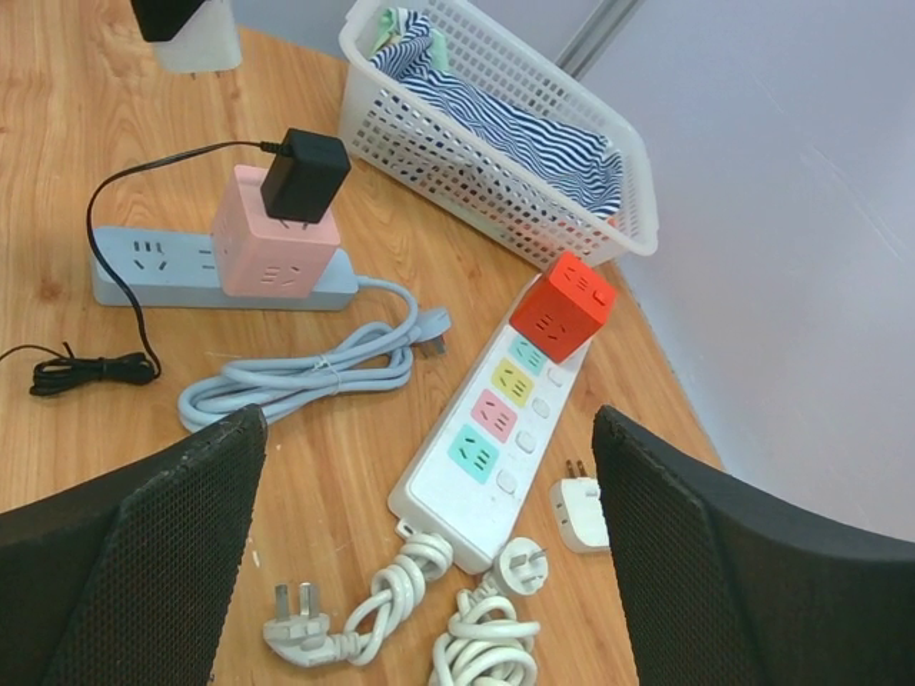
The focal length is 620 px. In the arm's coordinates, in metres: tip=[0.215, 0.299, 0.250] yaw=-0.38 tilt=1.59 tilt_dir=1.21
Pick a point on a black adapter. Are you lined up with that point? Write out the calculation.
Black adapter: pixel (312, 165)
Where the gripper would land if lowered straight down: (175, 648)
Gap right in the picture ~ -0.025 m, ignoring height (the point only appears right of the landing spot because of the viewpoint)
Gap up in the picture ~ 0.214 m
Picture right, in the arm's axes = (cos(yaw), sin(yaw)) = (cos(-0.38), sin(-0.38)) = (0.929, -0.371)
Picture up, in the arm's axes = (-sin(yaw), cos(yaw)) = (0.371, 0.929)
Move = gap right * picture right + gap up * picture up = -0.025 * (0.929, -0.371) + 0.214 * (0.371, 0.929) = (0.056, 0.208) m
Target = tip + move = (0.215, 0.299) + (0.056, 0.208) = (0.271, 0.507) m
Distance to move = sqrt(0.056**2 + 0.208**2) = 0.215 m
Lined up (within 0.02 m)? 0.215 >= 0.02, so no
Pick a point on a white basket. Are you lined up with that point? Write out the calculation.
White basket: pixel (396, 132)
Where the gripper would land if lowered straight down: (175, 648)
Gap right in the picture ~ 0.048 m
Gap up in the picture ~ 0.411 m
Picture right, in the arm's axes = (cos(yaw), sin(yaw)) = (cos(-0.38), sin(-0.38)) = (0.929, -0.371)
Picture up, in the arm's axes = (-sin(yaw), cos(yaw)) = (0.371, 0.929)
Move = gap right * picture right + gap up * picture up = 0.048 * (0.929, -0.371) + 0.411 * (0.371, 0.929) = (0.197, 0.364) m
Target = tip + move = (0.215, 0.299) + (0.197, 0.364) = (0.412, 0.663) m
Distance to move = sqrt(0.197**2 + 0.364**2) = 0.414 m
Lined up (within 0.02 m)? 0.414 >= 0.02, so no
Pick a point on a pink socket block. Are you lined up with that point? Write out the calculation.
Pink socket block: pixel (273, 253)
Where the gripper would land if lowered straight down: (175, 648)
Gap right in the picture ~ -0.021 m, ignoring height (the point only appears right of the landing spot because of the viewpoint)
Gap up in the picture ~ 0.201 m
Picture right, in the arm's axes = (cos(yaw), sin(yaw)) = (cos(-0.38), sin(-0.38)) = (0.929, -0.371)
Picture up, in the arm's axes = (-sin(yaw), cos(yaw)) = (0.371, 0.929)
Move = gap right * picture right + gap up * picture up = -0.021 * (0.929, -0.371) + 0.201 * (0.371, 0.929) = (0.055, 0.195) m
Target = tip + move = (0.215, 0.299) + (0.055, 0.195) = (0.270, 0.494) m
Distance to move = sqrt(0.055**2 + 0.195**2) = 0.203 m
Lined up (within 0.02 m)? 0.203 >= 0.02, so no
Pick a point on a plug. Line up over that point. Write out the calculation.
Plug: pixel (576, 492)
Where the gripper would land if lowered straight down: (175, 648)
Gap right in the picture ~ 0.258 m
Gap up in the picture ~ 0.148 m
Picture right, in the arm's axes = (cos(yaw), sin(yaw)) = (cos(-0.38), sin(-0.38)) = (0.929, -0.371)
Picture up, in the arm's axes = (-sin(yaw), cos(yaw)) = (0.371, 0.929)
Move = gap right * picture right + gap up * picture up = 0.258 * (0.929, -0.371) + 0.148 * (0.371, 0.929) = (0.295, 0.042) m
Target = tip + move = (0.215, 0.299) + (0.295, 0.042) = (0.510, 0.341) m
Distance to move = sqrt(0.295**2 + 0.042**2) = 0.298 m
Lined up already (within 0.02 m)? 0.298 >= 0.02, so no
